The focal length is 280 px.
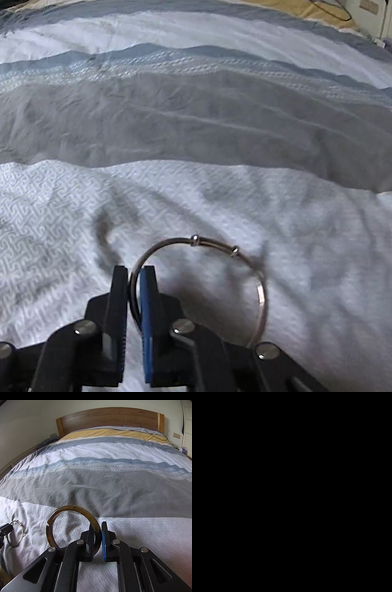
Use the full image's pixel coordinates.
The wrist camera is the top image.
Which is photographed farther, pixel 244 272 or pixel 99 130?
pixel 99 130

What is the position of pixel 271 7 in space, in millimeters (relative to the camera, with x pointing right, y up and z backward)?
(348, 743, -887)

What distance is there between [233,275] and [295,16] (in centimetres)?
104.6

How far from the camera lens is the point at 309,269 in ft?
0.477

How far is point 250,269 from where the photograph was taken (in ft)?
0.464

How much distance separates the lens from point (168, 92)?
0.836ft

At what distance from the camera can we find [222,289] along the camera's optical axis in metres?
0.132

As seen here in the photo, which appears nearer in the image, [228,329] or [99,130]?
[228,329]

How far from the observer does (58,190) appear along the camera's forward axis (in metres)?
0.160

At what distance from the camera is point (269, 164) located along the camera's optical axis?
19.7 cm

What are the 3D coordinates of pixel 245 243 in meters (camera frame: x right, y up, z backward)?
(0.029, -0.026, -0.152)

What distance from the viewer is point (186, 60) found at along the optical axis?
315 millimetres

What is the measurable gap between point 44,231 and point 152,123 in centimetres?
12.3

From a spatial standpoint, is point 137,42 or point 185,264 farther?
point 137,42

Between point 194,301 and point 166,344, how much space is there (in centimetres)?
5.7

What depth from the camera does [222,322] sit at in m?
0.121

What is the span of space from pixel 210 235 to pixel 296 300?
0.060 m
